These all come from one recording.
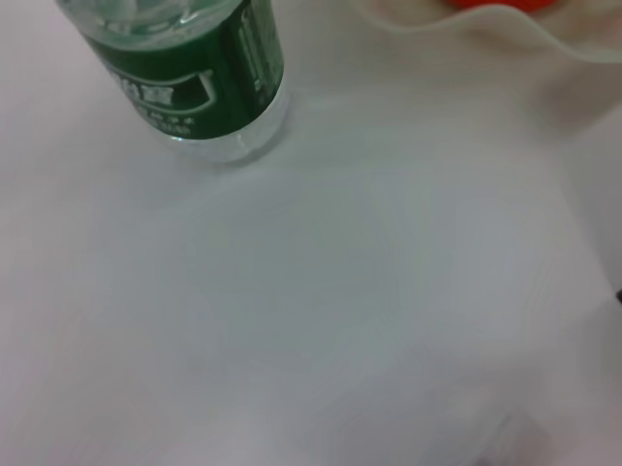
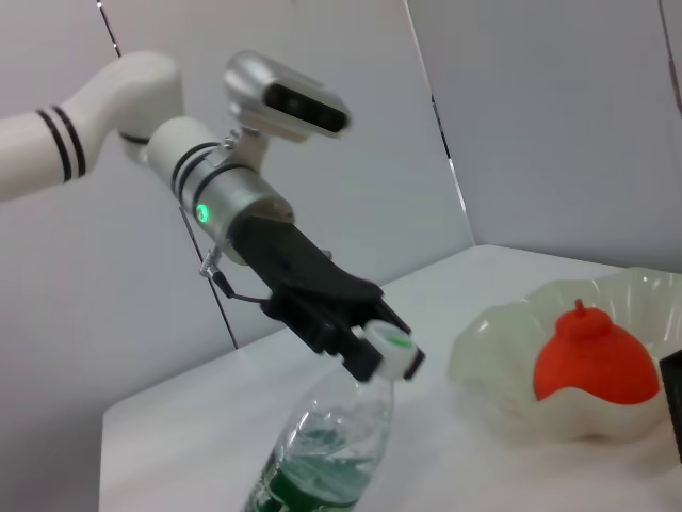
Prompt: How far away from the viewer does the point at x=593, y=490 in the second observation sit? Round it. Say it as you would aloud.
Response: Forty centimetres.

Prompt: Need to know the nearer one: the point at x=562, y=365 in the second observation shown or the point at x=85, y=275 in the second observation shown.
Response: The point at x=562, y=365 in the second observation shown.

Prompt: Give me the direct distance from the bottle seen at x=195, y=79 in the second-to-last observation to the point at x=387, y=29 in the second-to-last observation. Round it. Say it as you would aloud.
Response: Eleven centimetres.

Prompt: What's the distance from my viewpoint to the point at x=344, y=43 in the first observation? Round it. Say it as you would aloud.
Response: Twenty-five centimetres.

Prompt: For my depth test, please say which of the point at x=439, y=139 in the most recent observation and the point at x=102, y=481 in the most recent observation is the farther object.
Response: The point at x=439, y=139 in the most recent observation.

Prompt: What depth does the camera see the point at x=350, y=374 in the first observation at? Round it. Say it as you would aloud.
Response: Twenty centimetres.

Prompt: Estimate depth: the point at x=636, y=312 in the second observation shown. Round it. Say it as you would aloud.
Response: Fifty-five centimetres.

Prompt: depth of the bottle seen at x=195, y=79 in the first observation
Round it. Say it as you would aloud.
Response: Seventeen centimetres.

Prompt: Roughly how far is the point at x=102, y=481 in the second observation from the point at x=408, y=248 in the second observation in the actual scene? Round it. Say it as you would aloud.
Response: Fifty-three centimetres.

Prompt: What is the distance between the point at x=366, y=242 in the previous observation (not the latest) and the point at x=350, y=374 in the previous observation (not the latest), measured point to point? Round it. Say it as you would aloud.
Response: Five centimetres.

